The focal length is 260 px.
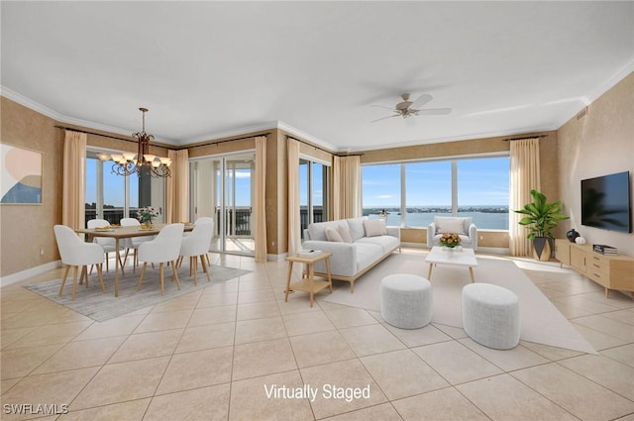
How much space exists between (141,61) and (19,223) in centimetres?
330

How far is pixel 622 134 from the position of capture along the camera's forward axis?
3301 millimetres

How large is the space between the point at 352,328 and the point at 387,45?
2794 millimetres

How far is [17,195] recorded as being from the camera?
155 inches

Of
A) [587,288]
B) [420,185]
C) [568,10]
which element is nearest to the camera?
[568,10]

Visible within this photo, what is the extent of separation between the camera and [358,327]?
8.13 ft

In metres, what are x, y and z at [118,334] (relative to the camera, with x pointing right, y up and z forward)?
(-1.78, -1.11, 2.37)

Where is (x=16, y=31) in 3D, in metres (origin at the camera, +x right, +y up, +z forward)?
(-2.76, 1.64, 2.42)

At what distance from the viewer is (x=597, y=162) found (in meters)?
3.88

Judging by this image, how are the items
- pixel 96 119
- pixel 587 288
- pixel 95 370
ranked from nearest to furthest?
pixel 95 370, pixel 587 288, pixel 96 119

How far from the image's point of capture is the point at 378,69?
124 inches

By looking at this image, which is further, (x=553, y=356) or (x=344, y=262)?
(x=344, y=262)

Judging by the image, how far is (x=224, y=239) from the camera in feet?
20.4

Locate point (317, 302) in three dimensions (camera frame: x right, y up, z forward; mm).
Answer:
(6, -1088, 3123)

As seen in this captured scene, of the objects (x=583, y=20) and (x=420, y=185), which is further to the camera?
(x=420, y=185)

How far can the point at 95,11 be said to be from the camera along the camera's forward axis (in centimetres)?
219

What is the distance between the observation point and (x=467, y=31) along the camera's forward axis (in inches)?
96.5

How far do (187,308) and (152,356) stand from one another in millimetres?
945

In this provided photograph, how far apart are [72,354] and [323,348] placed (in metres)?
1.95

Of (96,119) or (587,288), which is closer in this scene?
(587,288)

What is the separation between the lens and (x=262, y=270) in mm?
4613

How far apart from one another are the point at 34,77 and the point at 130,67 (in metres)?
1.41

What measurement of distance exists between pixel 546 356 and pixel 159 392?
2.70m
